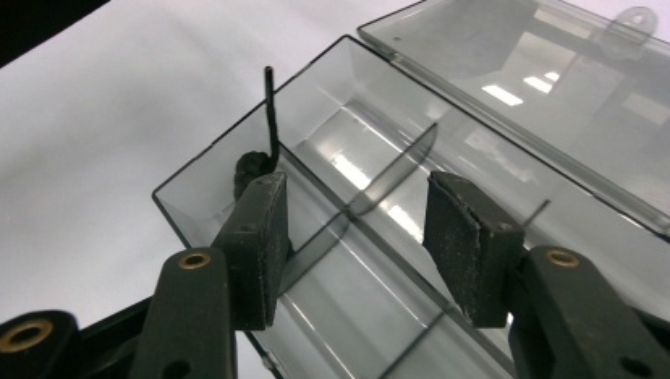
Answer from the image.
Question: Estimate the distance from the camera to the spot at (23, 120). No need to be exact. Tell me briefly.
Answer: Roughly 27 cm from the viewpoint.

Question: Estimate the distance from the camera to the spot at (303, 187). No need to be exact. Tell me briefly.
Answer: Roughly 19 cm from the viewpoint.

Question: Estimate the distance from the camera to the spot at (431, 318). No need to be exact. Tell me briefly.
Answer: Roughly 15 cm from the viewpoint.

